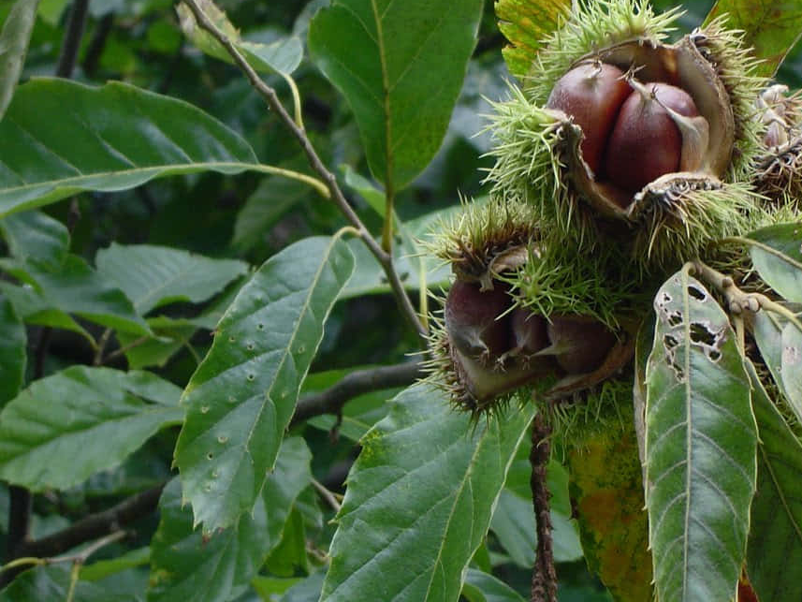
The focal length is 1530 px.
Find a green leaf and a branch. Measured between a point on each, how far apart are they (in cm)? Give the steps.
Green leaf: at (255, 378), depth ~ 36.5 cm
Branch: at (285, 120), depth ~ 39.3 cm
Offset across the image ~ 6.4 cm
Depth offset = 39.3 - 36.5 = 2.8 cm
Total distance = sqrt(offset across the image**2 + depth offset**2) = sqrt(6.4**2 + 2.8**2) = 7.0 cm
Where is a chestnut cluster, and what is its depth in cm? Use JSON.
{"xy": [515, 341], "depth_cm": 32.8}
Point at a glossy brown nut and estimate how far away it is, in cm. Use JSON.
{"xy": [591, 105], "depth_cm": 31.9}
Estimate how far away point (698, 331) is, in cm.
30.1
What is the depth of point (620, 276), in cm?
32.6
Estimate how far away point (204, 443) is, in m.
0.358
